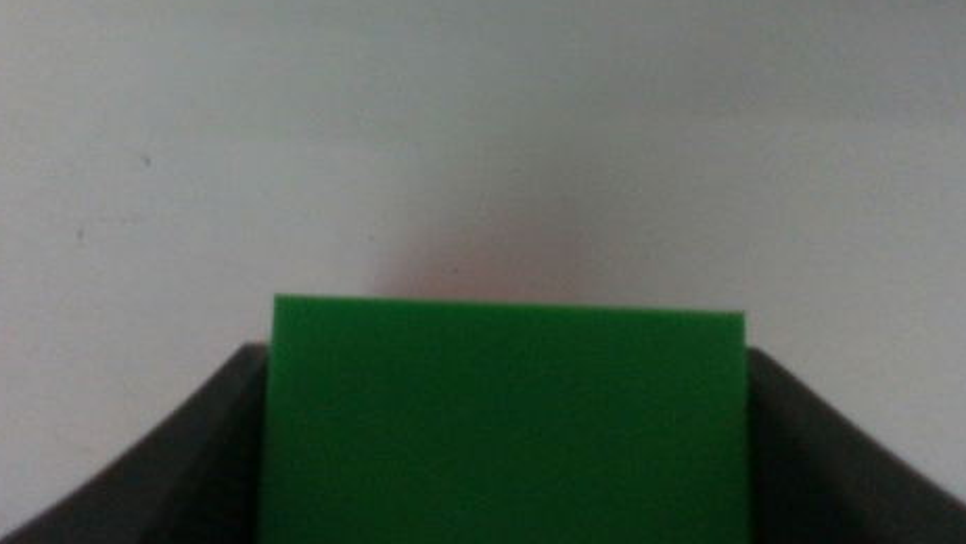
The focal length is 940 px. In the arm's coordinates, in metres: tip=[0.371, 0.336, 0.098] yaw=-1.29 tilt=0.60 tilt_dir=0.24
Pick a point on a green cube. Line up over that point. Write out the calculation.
Green cube: at (502, 417)
Going straight down, the gripper lands at: (494, 417)
Gap right in the picture ≈ 0.000 m
Gap up in the picture ≈ 0.000 m
Picture right, in the arm's axes = (cos(yaw), sin(yaw)) = (cos(-1.29), sin(-1.29)) = (0.277, -0.961)
Picture up, in the arm's axes = (-sin(yaw), cos(yaw)) = (0.961, 0.277)
Move = gap right × picture right + gap up × picture up = 0.000 × (0.277, -0.961) + 0.000 × (0.961, 0.277) = (0.000, 0.000) m
Target = tip + move = (0.371, 0.336) + (0.000, 0.000) = (0.371, 0.336) m
Distance to move = √(0.000² + 0.000²) = 0.000 m
Lined up before moving (within 0.02 m)? 0.000 < 0.02, so yes
